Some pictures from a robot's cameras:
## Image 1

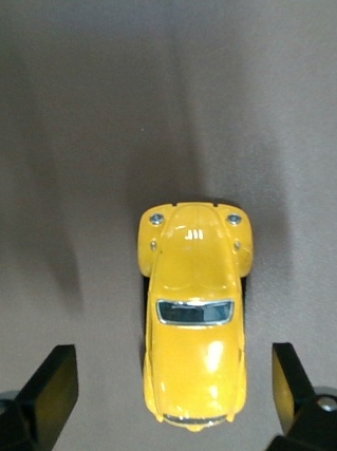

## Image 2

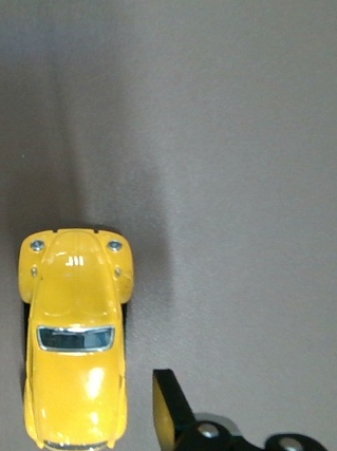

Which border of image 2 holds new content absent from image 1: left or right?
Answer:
Right.
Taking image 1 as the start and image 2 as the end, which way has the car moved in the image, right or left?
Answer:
Left.
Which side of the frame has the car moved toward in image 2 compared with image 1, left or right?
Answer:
Left.
